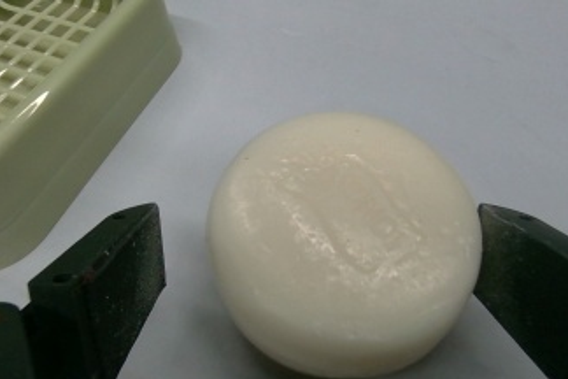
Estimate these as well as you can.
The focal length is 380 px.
**Question:** depth from camera for the round white soap bar
Report lengths in metres.
**Answer:** 0.084 m

**Question:** Find the true width of the round white soap bar. Report lengths in metres.
**Answer:** 0.061 m

